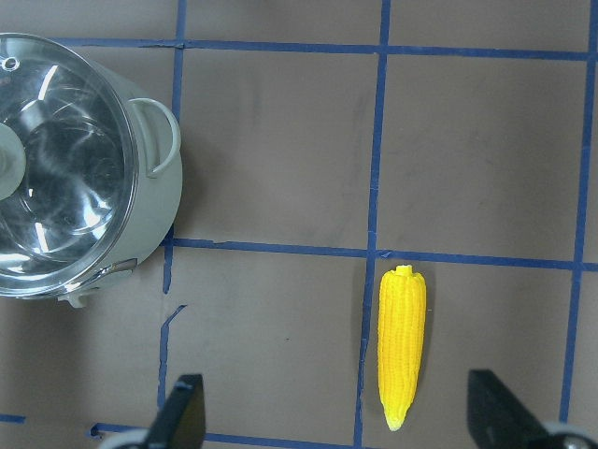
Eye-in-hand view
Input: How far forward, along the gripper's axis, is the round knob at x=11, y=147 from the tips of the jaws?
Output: Counting only the direction the gripper points, the round knob at x=11, y=147 is ahead of the jaw tips by 0.208 m.
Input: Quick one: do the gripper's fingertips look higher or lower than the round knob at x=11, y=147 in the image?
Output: In the image, the gripper's fingertips appear lower than the round knob at x=11, y=147.
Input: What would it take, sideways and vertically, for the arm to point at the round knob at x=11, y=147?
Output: To aim the arm at the round knob at x=11, y=147, jog it 0.255 m left and 0.102 m up.
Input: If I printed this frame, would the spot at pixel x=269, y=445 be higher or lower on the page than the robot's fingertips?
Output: The spot at pixel x=269, y=445 is lower in the frame.
